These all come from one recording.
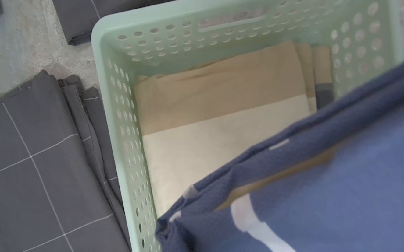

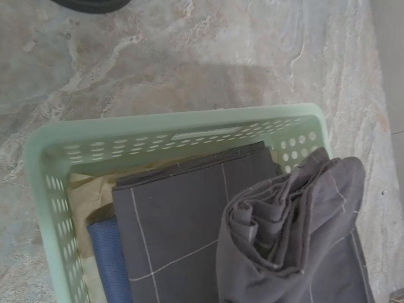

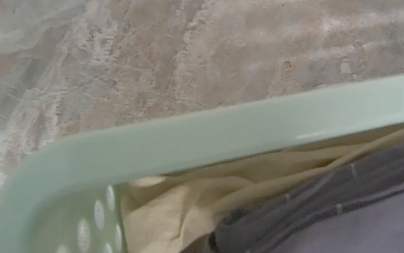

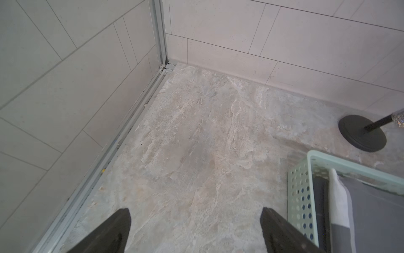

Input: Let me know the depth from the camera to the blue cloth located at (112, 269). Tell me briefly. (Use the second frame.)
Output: Somewhere near 19 centimeters.
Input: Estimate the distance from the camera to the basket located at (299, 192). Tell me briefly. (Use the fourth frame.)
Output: About 27 centimeters from the camera.
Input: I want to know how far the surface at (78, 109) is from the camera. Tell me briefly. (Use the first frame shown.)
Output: About 24 centimeters.
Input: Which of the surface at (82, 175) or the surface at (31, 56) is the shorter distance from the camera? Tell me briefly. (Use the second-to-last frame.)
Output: The surface at (82, 175) is nearer the lens.
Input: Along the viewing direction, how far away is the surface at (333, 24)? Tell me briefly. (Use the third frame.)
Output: It's roughly 15 centimeters from the lens.
